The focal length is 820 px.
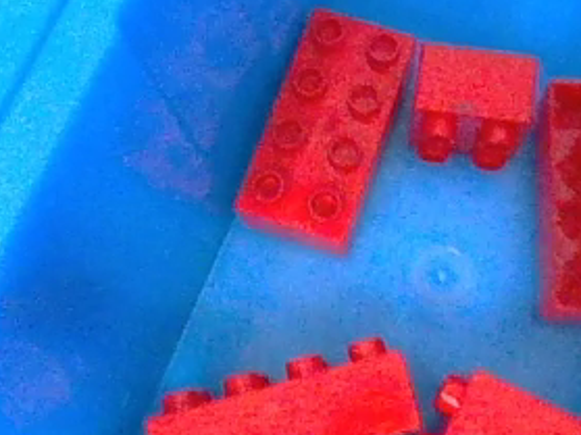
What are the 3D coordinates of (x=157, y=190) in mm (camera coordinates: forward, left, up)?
(181, 29, 6)

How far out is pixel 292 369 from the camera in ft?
0.658

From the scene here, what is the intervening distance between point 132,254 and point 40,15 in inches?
2.37

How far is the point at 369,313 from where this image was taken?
9.04 inches

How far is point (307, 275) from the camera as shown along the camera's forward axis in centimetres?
23.4

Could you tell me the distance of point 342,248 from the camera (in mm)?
222

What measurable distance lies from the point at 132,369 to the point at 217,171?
54 millimetres

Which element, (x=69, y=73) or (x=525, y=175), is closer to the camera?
(x=69, y=73)

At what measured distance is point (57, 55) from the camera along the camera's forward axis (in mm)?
138

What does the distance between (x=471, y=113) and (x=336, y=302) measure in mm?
66

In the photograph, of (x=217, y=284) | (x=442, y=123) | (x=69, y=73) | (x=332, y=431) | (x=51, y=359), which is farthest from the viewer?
(x=217, y=284)

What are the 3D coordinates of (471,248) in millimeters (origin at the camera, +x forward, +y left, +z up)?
(231, -52, -9)

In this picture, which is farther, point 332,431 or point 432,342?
point 432,342

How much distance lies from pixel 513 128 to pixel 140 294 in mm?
104

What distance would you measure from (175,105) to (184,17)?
20mm

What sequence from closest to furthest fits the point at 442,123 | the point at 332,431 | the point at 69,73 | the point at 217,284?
1. the point at 69,73
2. the point at 332,431
3. the point at 442,123
4. the point at 217,284

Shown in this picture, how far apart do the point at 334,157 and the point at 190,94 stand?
0.055 metres

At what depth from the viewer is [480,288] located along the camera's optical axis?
0.228 metres

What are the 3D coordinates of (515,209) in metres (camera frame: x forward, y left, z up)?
(0.232, -0.066, 0.002)

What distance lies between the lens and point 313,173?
0.222m

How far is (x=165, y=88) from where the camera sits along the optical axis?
0.166 meters

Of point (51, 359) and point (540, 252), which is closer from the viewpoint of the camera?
point (51, 359)

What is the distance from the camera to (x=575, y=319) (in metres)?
0.209
